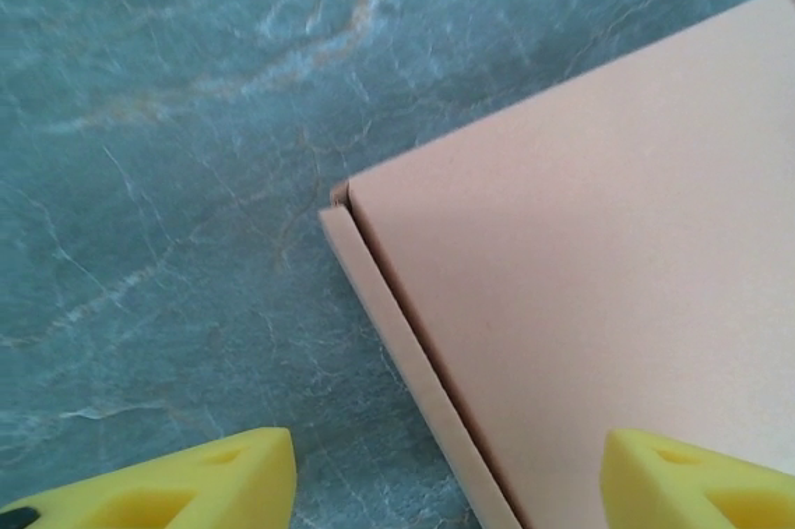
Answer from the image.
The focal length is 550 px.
* **vertical aim offset for the box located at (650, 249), gripper frame:** 16 mm up
* **left/right shift for the box:** 47 mm right
* **end effector advance needed to reach the box:** 47 mm
